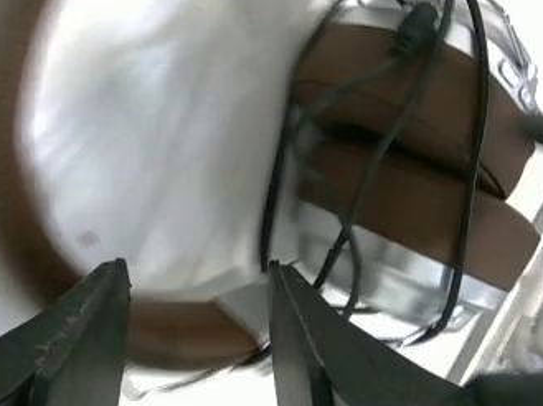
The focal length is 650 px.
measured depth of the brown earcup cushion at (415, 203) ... 19.0cm.
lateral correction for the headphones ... Right.
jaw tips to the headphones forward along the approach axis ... 6.6cm.
